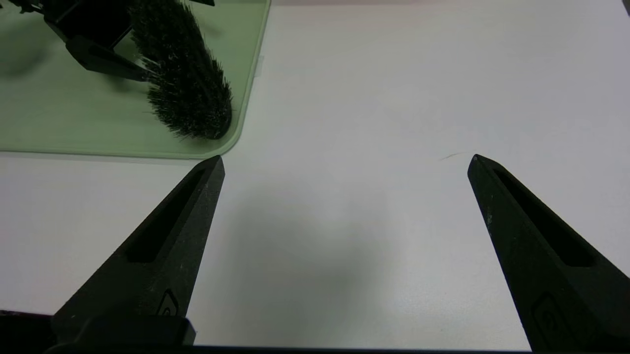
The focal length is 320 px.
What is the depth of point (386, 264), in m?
0.257
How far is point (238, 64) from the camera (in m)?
0.354
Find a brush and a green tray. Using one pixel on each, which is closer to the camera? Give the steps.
Brush: pixel (189, 89), depth ≈ 26.3 cm
Green tray: pixel (75, 111), depth ≈ 34.2 cm
Comparison: 26.3 < 34.2
Answer: brush
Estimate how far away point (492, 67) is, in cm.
33.2
